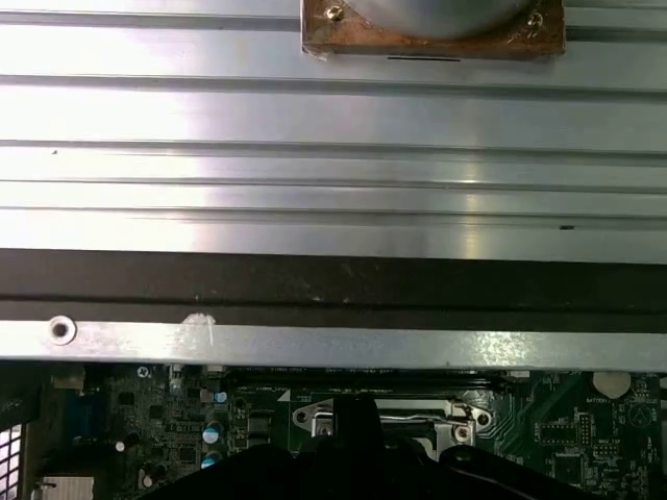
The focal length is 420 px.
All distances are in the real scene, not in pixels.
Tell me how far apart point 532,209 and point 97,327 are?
247mm

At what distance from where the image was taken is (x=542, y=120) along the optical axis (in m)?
0.251

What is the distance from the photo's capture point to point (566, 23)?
25.3 centimetres

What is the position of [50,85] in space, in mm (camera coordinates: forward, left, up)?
(243, 167, 100)

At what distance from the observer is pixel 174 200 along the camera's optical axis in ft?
0.810

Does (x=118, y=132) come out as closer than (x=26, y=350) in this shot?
No

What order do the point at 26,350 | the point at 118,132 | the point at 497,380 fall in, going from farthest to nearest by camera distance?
the point at 118,132
the point at 497,380
the point at 26,350

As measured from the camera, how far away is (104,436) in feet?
0.684

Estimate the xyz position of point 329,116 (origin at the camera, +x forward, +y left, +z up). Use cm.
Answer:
(24.9, 0.1, 8.3)

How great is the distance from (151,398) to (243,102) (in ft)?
0.570

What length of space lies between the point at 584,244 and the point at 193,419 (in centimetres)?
24.7

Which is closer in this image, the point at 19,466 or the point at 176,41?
the point at 19,466

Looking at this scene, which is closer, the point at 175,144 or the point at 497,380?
the point at 497,380

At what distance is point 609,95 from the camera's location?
0.826ft

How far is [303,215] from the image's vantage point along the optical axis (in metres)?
0.250

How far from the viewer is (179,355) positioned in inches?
2.68

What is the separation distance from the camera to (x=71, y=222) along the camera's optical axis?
0.806ft

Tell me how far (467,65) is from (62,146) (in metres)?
0.249

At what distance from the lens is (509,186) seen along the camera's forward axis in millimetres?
251

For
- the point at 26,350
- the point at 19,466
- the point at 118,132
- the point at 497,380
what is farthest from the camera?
the point at 118,132

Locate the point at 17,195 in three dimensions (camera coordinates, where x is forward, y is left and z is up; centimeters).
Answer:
(24.4, 18.8, 3.5)

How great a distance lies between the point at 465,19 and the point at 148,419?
0.276 m

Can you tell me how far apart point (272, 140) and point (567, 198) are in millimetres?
183
